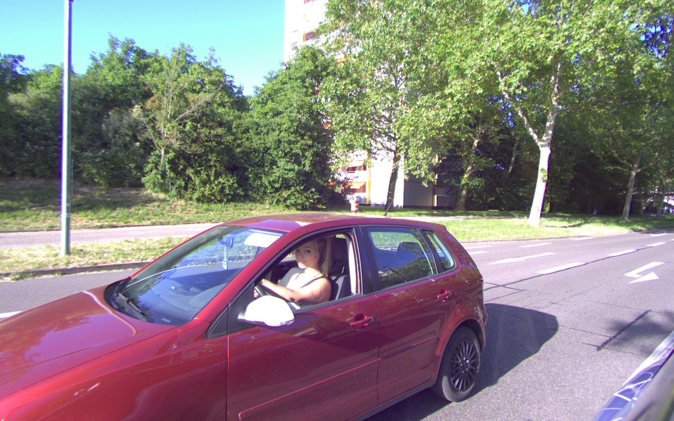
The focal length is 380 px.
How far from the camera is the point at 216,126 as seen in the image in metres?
19.8

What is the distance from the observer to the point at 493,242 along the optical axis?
16.3 m

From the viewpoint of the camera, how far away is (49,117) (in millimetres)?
19531

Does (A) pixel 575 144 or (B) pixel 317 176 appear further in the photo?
(A) pixel 575 144

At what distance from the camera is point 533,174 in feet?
152

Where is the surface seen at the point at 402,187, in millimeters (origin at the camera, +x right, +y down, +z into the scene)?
(7724, -2716, 45385)

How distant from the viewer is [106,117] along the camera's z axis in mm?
20740

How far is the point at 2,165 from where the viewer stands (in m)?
16.5

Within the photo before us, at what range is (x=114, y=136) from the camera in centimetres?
1905

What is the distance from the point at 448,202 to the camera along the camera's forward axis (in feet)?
171

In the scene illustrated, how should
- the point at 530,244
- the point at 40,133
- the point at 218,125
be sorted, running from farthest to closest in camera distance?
1. the point at 218,125
2. the point at 40,133
3. the point at 530,244

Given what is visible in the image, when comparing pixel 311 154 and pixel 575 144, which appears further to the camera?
pixel 575 144

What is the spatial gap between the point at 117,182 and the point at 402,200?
32.8 meters

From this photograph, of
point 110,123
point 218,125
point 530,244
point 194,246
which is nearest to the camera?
point 194,246

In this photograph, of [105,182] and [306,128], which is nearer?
[105,182]

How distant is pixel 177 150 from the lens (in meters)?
19.0

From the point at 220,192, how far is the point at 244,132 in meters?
4.16

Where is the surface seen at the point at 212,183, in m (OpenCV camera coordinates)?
(-6.64, -1.39, 19.93)

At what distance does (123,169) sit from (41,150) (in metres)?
3.52

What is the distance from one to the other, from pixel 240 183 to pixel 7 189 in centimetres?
1072

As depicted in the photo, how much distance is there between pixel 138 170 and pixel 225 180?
4.37m

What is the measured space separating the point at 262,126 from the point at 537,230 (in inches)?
651

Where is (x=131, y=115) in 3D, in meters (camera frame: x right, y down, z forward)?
(-11.04, -4.92, 19.84)
